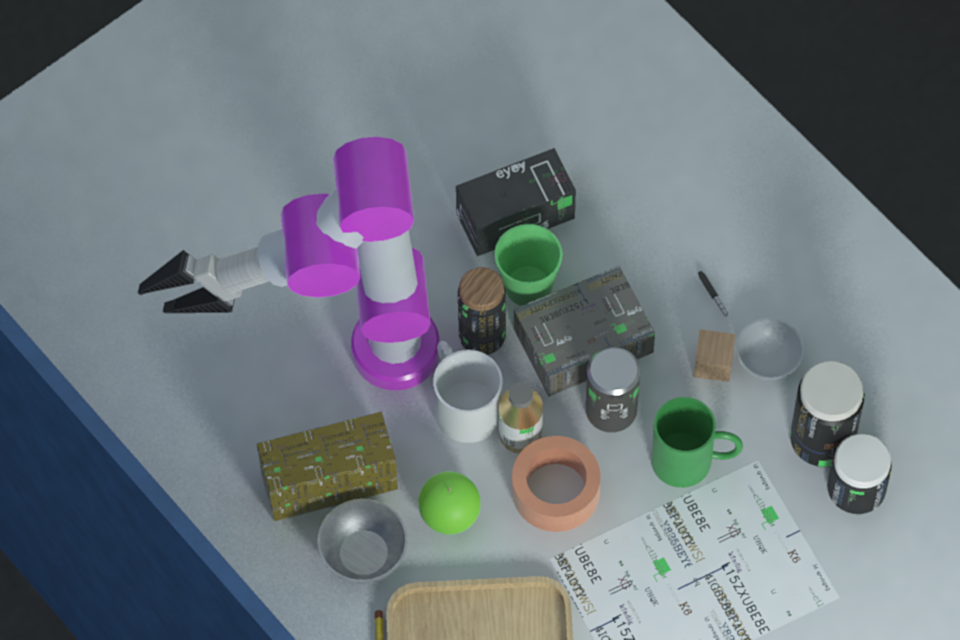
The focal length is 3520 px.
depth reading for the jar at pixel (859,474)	4.3 m
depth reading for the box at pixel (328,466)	4.4 m
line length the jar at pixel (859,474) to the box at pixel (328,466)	0.7 m
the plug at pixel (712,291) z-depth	4.6 m
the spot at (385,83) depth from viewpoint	4.7 m
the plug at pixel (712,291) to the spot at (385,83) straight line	0.5 m
